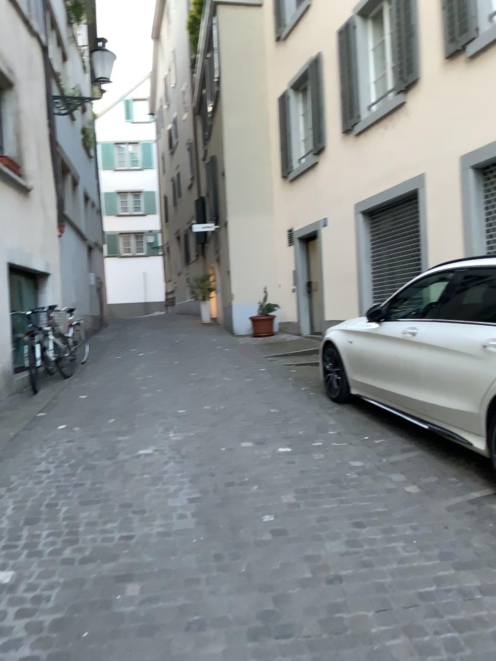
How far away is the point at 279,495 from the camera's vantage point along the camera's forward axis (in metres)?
3.40

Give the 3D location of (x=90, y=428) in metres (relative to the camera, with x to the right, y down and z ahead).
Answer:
(-1.41, 0.95, 4.94)

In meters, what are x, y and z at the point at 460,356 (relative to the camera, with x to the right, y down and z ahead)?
(1.40, 0.22, 3.62)

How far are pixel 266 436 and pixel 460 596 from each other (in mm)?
2433

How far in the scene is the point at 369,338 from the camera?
4.85 meters

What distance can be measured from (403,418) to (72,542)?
8.99 feet

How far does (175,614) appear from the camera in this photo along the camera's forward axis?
2238 millimetres

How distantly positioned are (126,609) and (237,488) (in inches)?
52.5

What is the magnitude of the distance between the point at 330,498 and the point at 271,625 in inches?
49.0

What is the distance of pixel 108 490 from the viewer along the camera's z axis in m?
3.51

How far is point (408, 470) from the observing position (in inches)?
147

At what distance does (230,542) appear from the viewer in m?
2.82

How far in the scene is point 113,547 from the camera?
2.79 m

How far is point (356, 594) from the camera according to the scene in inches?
92.7

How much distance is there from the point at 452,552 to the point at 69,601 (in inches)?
70.2

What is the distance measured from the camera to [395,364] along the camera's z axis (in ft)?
14.5

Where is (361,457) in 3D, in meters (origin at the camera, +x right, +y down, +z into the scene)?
(0.84, 0.98, 4.03)
